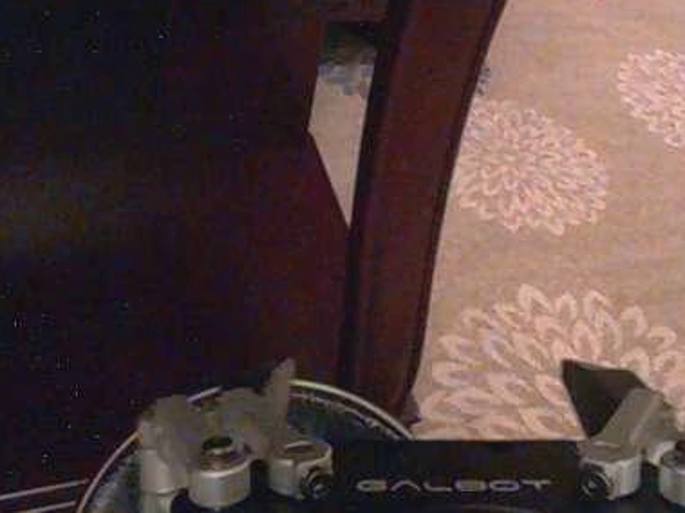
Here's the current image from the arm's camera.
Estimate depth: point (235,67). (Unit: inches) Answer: 32.9 in
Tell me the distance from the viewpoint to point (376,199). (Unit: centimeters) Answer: 50.2 cm
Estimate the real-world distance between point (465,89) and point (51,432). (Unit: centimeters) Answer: 50.4 cm
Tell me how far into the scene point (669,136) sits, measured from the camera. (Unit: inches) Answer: 47.4 in
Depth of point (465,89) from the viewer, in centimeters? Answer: 45.7 cm
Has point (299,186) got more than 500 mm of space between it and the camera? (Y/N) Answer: Y
